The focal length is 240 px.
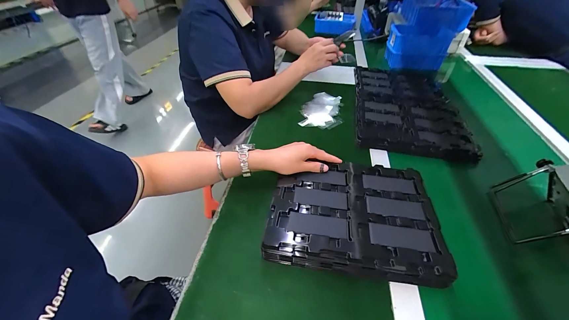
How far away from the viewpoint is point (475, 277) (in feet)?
1.372

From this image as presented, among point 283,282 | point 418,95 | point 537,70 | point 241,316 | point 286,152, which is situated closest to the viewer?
point 241,316

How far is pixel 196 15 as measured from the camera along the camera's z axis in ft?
2.126

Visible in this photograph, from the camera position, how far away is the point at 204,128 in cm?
92.4

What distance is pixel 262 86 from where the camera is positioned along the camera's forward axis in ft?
2.185

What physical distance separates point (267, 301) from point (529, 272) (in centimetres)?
46.2

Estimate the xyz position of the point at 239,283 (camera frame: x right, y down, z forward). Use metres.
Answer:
(-0.067, 0.184, 0.360)

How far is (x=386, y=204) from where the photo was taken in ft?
1.398

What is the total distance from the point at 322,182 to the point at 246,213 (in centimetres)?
15.7

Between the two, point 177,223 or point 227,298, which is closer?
point 227,298

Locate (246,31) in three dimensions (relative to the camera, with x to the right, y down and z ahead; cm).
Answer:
(-11.8, -39.4, 74.3)

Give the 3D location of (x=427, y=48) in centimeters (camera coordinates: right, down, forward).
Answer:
(54.3, -42.3, 91.5)

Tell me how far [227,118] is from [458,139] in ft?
2.328

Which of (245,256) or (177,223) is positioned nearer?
(245,256)

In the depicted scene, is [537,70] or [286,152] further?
[537,70]

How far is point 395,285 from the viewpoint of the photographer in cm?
35.6

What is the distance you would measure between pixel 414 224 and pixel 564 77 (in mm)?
1045

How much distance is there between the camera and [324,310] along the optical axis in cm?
33.7

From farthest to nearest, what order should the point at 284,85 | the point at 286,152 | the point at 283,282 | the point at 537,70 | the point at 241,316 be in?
1. the point at 537,70
2. the point at 284,85
3. the point at 286,152
4. the point at 283,282
5. the point at 241,316

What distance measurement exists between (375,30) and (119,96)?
1.641 m

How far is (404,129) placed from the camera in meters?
0.620

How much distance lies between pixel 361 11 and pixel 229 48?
1019 mm

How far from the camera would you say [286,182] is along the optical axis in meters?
0.464
